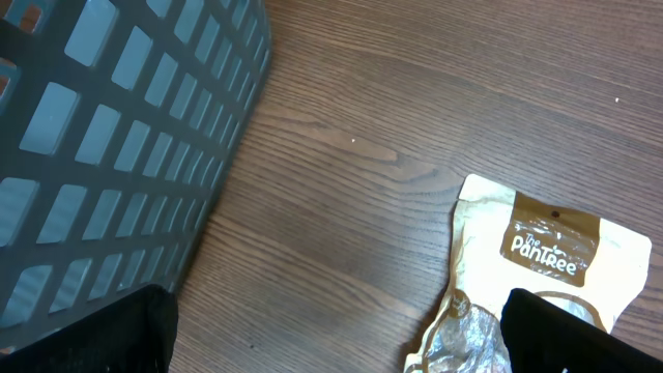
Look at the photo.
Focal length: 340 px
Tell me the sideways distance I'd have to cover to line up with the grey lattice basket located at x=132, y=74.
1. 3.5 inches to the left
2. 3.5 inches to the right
1

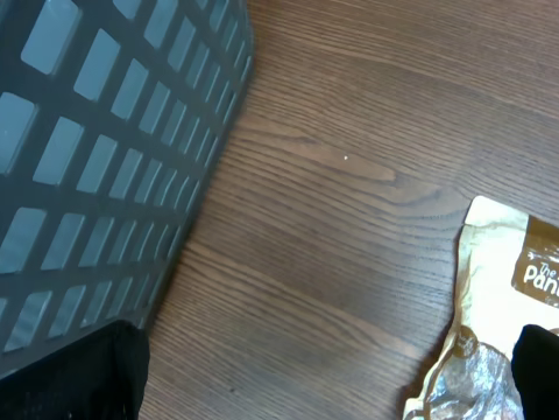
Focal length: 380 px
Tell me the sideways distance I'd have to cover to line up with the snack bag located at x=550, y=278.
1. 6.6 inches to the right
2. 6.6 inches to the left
1

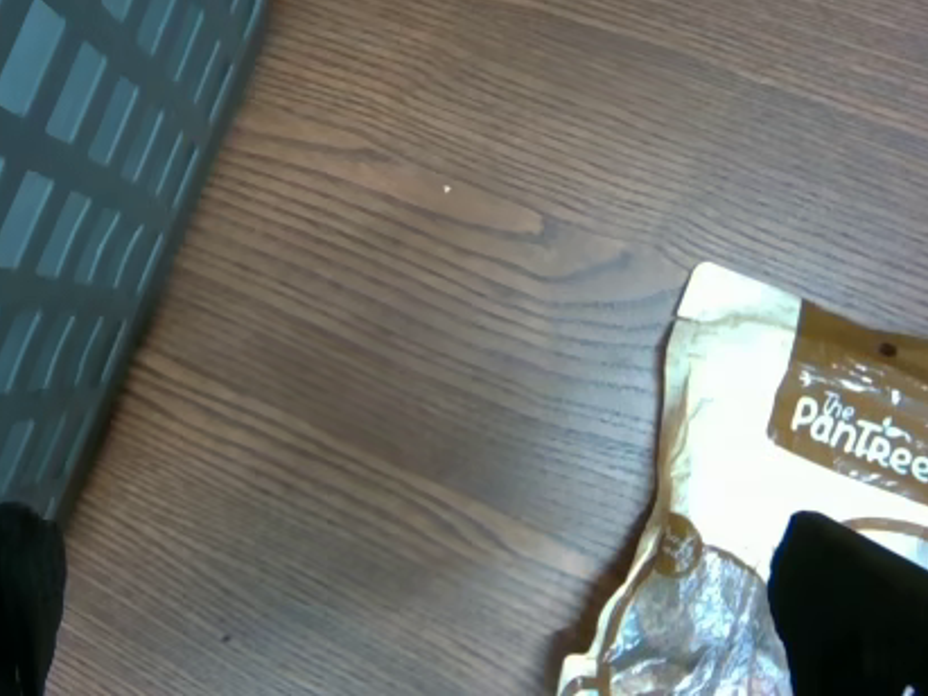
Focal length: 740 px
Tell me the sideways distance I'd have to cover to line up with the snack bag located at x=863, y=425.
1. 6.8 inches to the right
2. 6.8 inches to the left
1

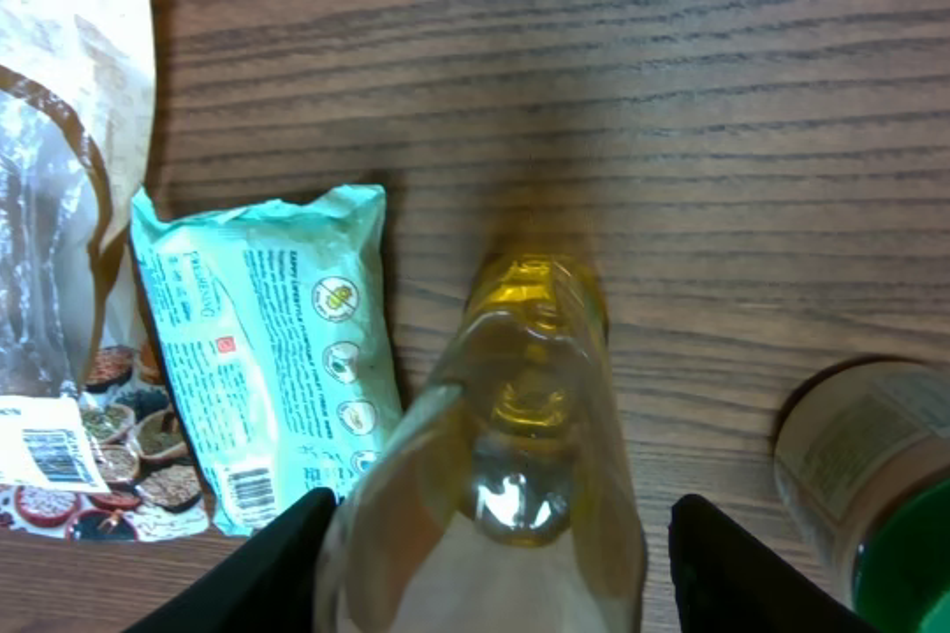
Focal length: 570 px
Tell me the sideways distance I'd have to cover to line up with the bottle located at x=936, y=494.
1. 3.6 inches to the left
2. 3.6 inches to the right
2

